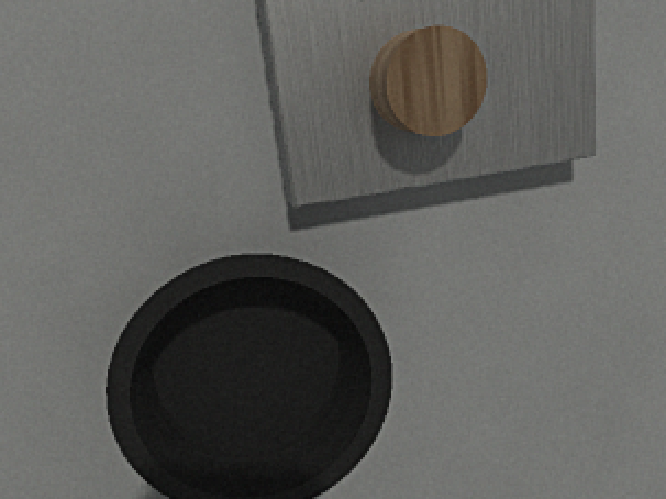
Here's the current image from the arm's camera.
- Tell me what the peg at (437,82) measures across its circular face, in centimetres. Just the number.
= 1.9
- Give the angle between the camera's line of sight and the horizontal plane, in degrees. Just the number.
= 72
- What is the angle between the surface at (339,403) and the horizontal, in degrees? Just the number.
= 73
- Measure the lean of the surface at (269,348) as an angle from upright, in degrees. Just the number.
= 90
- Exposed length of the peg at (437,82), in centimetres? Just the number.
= 1.2
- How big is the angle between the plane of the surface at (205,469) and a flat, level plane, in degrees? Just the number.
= 75
